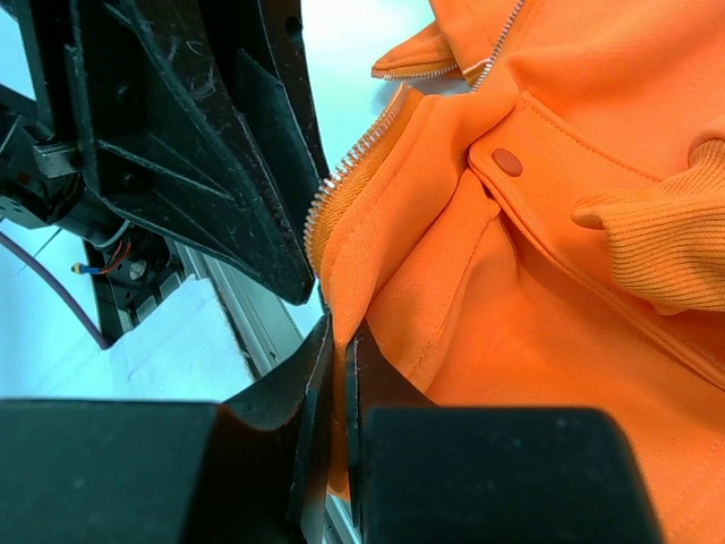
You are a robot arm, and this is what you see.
[request] How far is the point at 493,192 from where the picture was taken?
[reply] 19.5 centimetres
[request] How far is the point at 169,346 from where the picture was taken?
[reply] 34.3 centimetres
[request] How far is the point at 165,34 from where the picture was taken?
[reply] 11.2 centimetres
[request] How far is the point at 119,324 from where the picture was taken?
[reply] 38.9 centimetres
[request] How far is the point at 519,324 from where the picture was taken?
[reply] 20.4 centimetres
[request] How far is the point at 648,467 from where the picture was taken?
[reply] 16.3 centimetres
